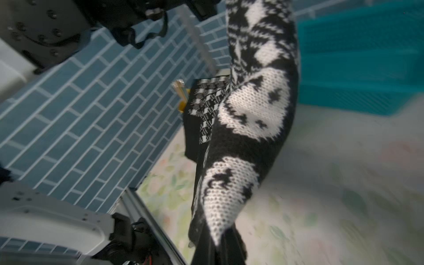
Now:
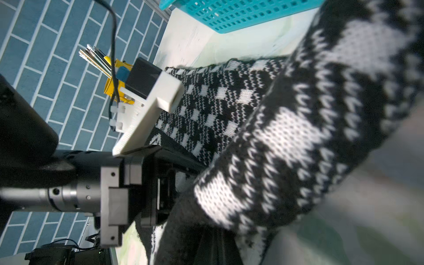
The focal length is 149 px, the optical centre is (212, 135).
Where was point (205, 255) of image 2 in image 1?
on the gripper
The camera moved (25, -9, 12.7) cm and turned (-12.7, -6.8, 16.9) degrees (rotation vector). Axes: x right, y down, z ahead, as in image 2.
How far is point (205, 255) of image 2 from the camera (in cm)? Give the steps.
Same point in image 1: it moves with the camera, so can't triangulate
Depth by eye ≈ 6.2 cm
